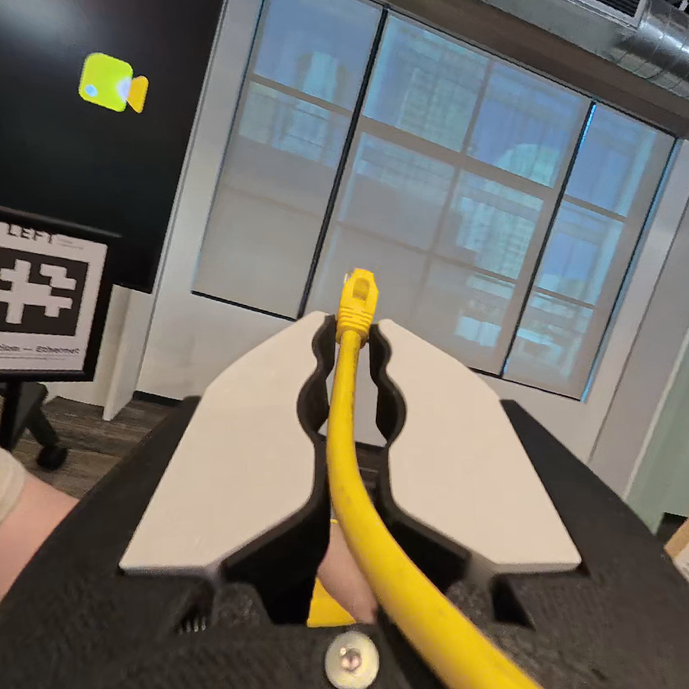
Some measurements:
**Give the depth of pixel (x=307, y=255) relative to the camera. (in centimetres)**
It's 302cm away.

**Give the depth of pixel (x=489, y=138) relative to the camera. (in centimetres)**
It's 304cm away.

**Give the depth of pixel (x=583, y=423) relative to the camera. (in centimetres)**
It's 342cm away.

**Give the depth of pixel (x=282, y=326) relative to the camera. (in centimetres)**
It's 302cm away.

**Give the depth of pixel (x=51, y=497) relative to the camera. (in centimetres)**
It's 42cm away.

